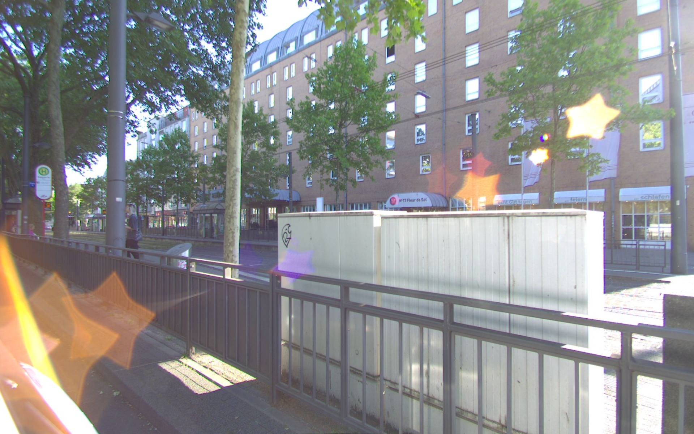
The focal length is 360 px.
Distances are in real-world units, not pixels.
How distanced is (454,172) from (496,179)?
3.56 m

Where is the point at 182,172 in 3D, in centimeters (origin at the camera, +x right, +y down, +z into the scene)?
(-1677, -440, 3795)

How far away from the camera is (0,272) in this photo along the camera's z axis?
1044 centimetres

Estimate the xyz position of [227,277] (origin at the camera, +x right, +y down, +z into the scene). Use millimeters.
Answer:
(-3030, 1610, 9612)

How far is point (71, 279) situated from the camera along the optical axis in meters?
7.27

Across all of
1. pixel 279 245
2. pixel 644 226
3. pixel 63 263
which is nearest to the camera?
pixel 279 245

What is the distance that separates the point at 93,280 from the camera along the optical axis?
6.19 m

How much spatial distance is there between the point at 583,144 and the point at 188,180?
38833mm

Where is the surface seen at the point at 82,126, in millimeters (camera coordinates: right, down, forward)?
(-14046, -4689, 19558)

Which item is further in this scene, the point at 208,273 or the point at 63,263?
the point at 208,273

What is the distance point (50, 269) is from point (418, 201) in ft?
81.3

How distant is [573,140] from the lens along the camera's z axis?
37.2ft

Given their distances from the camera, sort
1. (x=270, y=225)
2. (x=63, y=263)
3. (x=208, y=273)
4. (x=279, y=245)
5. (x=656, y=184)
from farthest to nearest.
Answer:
1. (x=270, y=225)
2. (x=656, y=184)
3. (x=208, y=273)
4. (x=63, y=263)
5. (x=279, y=245)

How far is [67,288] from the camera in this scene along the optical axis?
7.52 metres

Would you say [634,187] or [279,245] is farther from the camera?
[634,187]

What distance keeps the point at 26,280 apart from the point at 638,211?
29.5 meters

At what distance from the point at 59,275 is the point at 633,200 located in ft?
93.2

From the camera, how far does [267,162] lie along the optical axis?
31.3 m

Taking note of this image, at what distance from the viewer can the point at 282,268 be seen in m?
13.1

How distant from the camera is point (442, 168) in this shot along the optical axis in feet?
102

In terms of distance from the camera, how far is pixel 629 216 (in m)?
27.3

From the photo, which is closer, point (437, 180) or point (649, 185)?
point (649, 185)

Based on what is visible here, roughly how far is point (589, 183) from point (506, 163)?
556 cm
